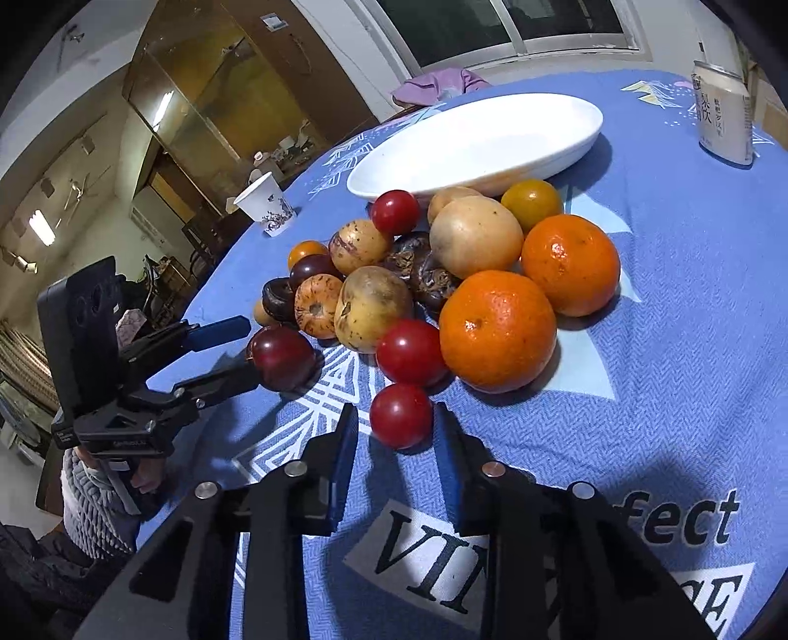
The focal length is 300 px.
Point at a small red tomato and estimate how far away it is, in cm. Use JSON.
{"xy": [400, 412], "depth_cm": 11.3}
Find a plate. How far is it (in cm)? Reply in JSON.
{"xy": [488, 145], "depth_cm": 25.5}
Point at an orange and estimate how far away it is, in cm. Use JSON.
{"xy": [496, 325], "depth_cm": 9.7}
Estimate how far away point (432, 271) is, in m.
0.15
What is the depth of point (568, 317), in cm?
12.3
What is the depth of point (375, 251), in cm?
18.7
